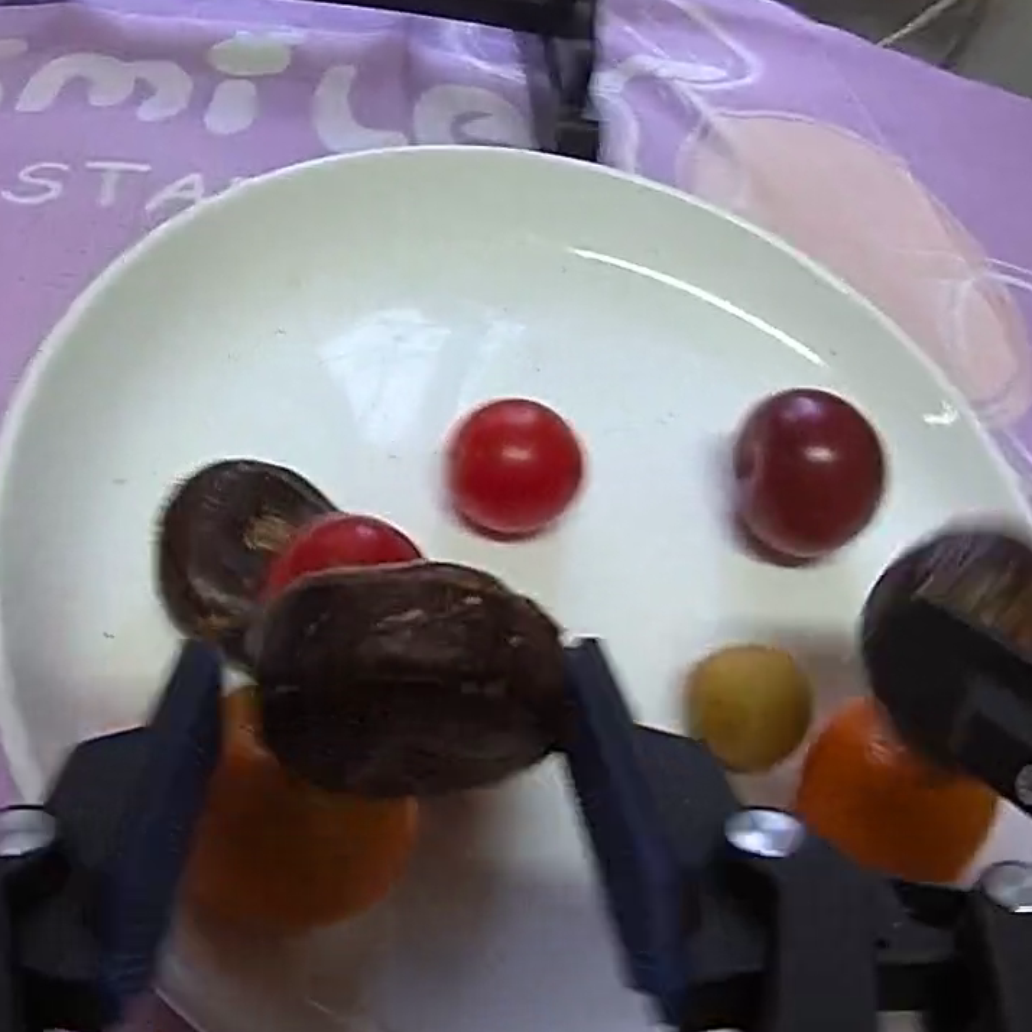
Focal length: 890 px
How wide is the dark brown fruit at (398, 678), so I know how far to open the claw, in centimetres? I'd say 4 centimetres.
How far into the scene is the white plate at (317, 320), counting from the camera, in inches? Looks like 9 inches.
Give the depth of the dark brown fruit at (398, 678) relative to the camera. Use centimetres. The dark brown fruit at (398, 678) sits about 10 centimetres away.
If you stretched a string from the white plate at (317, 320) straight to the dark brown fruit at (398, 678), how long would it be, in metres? I'd say 0.14 metres.
